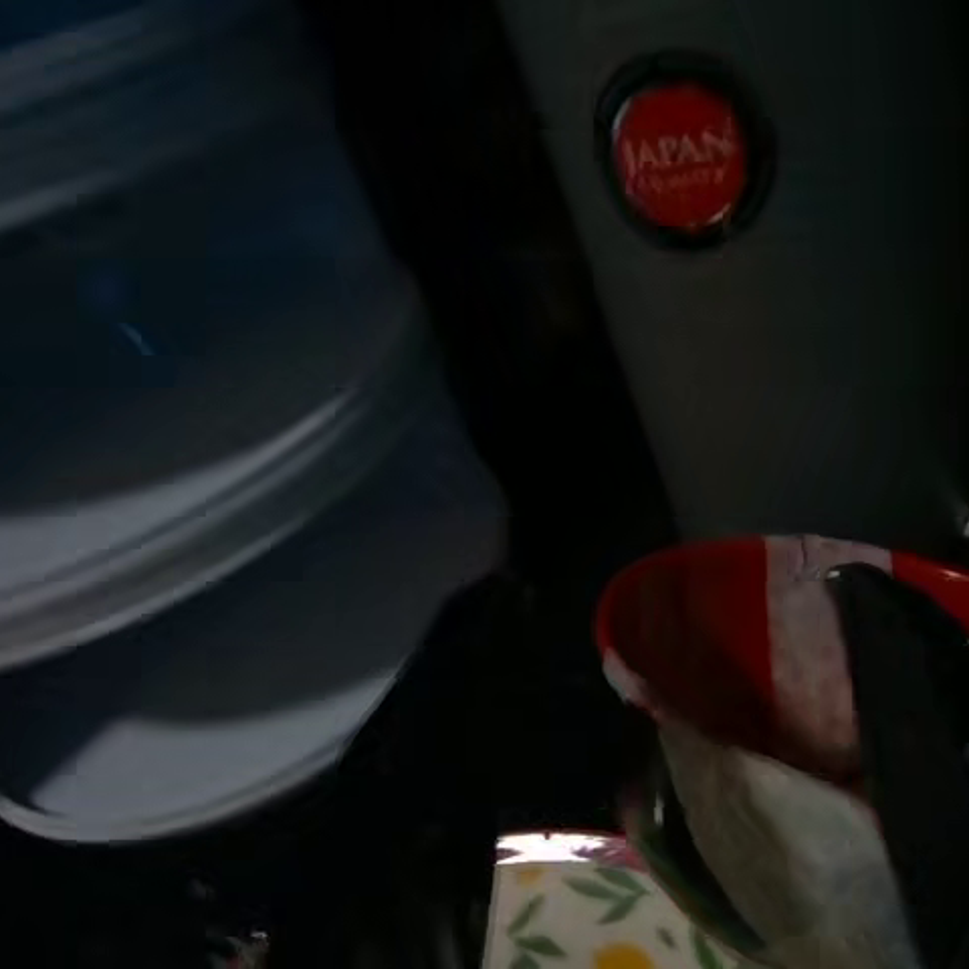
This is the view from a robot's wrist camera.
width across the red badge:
0.034 m
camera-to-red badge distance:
0.189 m
